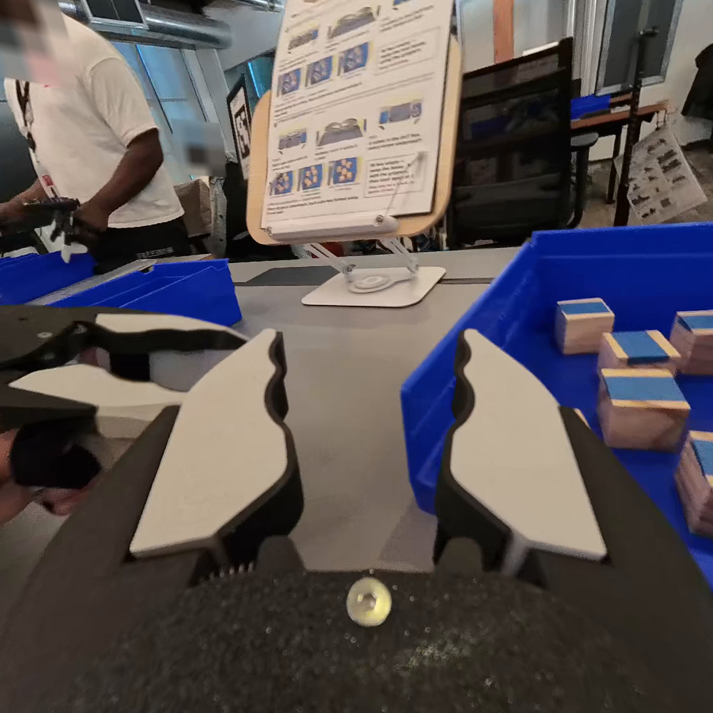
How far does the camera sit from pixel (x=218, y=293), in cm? 57.7 cm
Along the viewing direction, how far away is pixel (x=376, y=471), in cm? 27.0 cm
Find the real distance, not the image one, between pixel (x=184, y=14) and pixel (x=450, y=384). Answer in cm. 670.7 cm
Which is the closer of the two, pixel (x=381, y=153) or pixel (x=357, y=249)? pixel (x=381, y=153)
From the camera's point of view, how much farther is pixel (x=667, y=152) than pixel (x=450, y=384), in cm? 146.5 cm
